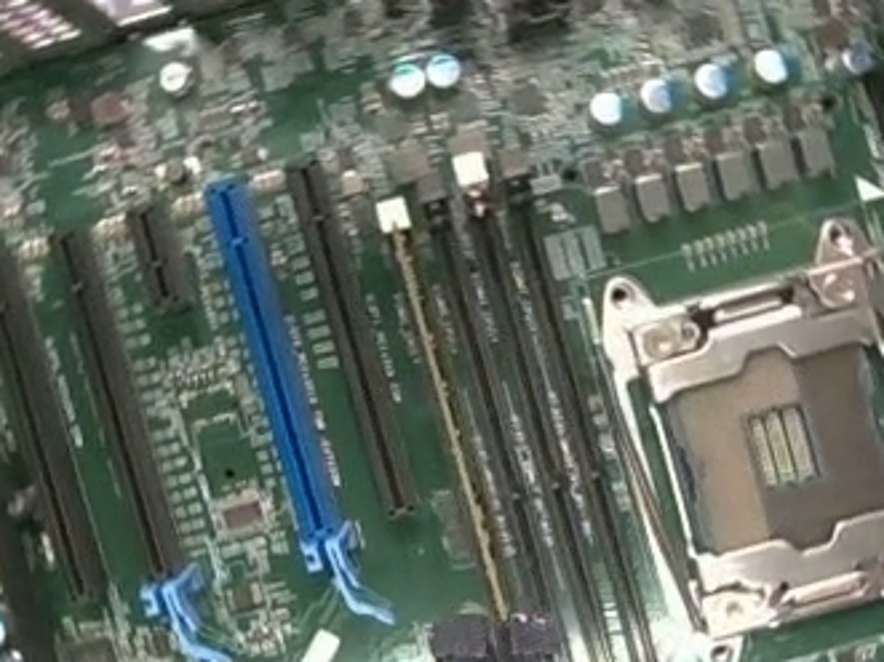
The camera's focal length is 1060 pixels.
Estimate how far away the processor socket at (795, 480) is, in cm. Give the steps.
Actual size ~ 8.4 cm
Endpoints: (744, 288), (831, 610)
Apparent size = sqrt((831 - 744)**2 + (610 - 288)**2) = 334 px
Depth = focal length * actual size / apparent size = 1060 * 8.4 / 334 = 26.7 cm
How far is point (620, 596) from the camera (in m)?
0.27
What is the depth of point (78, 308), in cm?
26.1
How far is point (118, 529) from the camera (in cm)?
27.1
